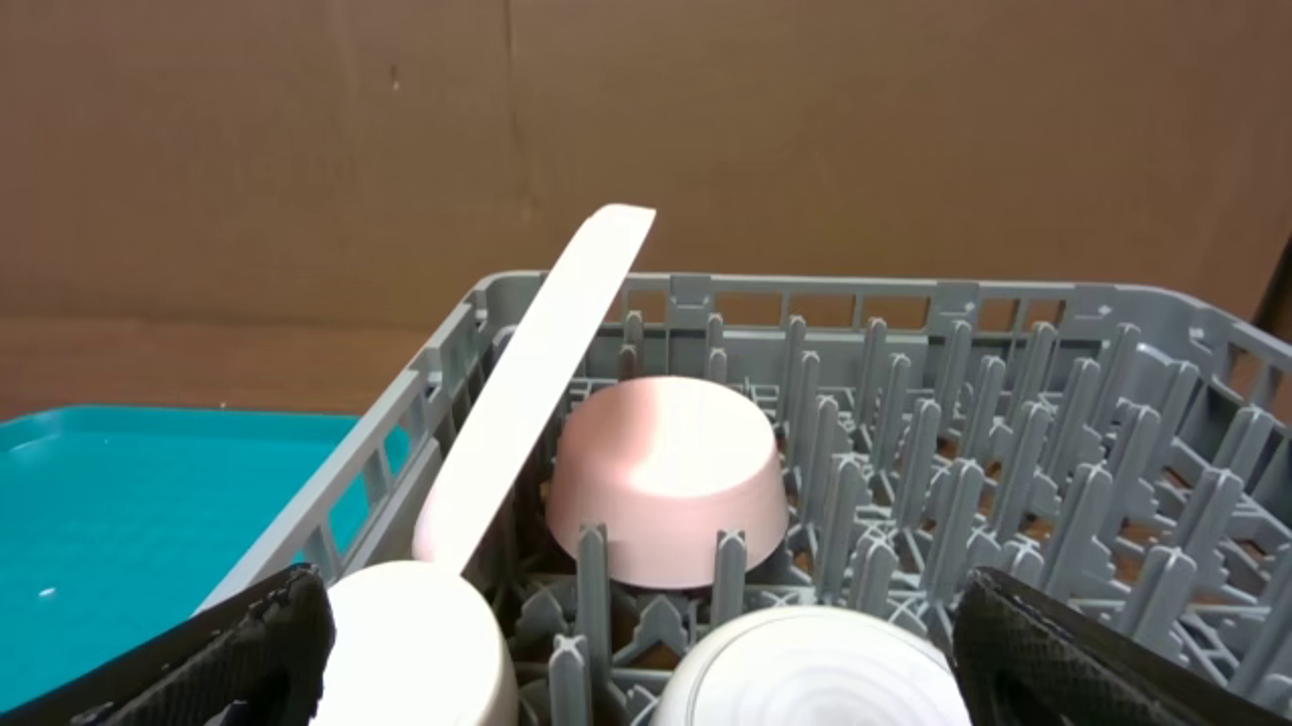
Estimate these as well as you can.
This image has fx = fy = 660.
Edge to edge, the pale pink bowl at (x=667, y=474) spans 4 inches.
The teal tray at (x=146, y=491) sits 16 inches from the camera.
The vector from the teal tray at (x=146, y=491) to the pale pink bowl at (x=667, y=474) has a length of 14 inches.
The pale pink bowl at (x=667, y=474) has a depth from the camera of 11 inches.
